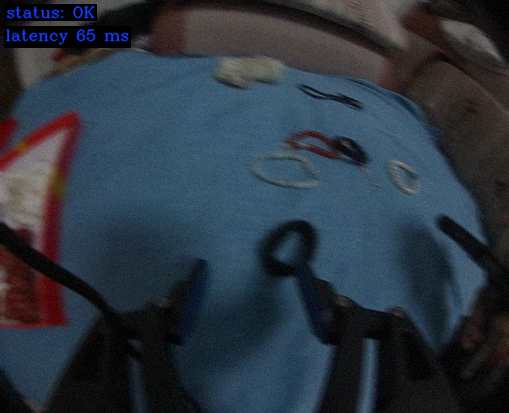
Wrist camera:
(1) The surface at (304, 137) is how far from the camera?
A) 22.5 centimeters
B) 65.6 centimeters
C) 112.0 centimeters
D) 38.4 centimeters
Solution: A
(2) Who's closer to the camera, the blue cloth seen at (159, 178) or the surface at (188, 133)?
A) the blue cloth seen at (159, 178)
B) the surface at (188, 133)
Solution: A
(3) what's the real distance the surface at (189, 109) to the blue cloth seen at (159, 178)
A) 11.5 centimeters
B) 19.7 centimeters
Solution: A
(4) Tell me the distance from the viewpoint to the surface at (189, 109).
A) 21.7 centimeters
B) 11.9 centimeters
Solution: A
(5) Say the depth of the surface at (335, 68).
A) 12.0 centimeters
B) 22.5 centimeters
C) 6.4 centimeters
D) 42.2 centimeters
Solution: D
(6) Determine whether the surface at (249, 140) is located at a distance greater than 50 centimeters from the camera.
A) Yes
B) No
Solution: B
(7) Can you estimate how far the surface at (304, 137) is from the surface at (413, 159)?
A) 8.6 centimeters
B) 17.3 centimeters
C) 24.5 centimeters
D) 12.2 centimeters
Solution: C
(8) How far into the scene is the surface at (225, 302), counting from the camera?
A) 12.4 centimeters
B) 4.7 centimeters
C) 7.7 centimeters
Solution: A
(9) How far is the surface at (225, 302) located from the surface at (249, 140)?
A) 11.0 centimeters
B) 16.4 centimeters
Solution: B
